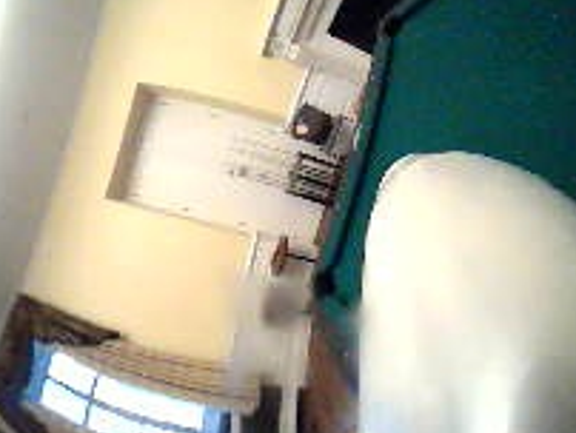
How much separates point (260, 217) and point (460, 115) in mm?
2538

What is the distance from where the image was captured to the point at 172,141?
255.1 centimetres

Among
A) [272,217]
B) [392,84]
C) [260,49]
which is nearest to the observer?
[392,84]

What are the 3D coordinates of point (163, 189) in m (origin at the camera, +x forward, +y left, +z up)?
(2.575, 1.568, 0.355)

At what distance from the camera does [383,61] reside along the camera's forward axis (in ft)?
2.30

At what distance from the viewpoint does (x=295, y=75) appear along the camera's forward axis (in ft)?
7.37

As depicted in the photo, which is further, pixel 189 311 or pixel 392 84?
pixel 189 311

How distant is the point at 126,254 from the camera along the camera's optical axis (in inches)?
82.59

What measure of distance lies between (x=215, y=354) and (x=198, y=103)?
9.950 ft

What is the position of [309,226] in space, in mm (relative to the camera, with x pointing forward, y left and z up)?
(2884, -281, -129)

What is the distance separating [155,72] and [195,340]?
9.926 ft

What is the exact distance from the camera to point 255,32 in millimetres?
1958

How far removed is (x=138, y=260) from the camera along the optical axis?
212.2 cm

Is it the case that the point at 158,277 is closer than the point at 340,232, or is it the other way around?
the point at 340,232

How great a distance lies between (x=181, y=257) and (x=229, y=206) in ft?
2.83

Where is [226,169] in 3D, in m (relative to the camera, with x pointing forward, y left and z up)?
(2.691, 0.765, 0.594)

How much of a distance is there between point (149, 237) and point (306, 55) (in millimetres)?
2657

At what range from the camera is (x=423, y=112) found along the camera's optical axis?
19.12 inches

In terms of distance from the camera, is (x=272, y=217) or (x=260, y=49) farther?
(x=272, y=217)

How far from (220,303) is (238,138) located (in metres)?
2.00

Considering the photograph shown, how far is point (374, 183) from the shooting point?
2.130ft

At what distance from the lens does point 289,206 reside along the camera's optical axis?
283.0 cm

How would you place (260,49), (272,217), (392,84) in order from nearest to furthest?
1. (392,84)
2. (260,49)
3. (272,217)
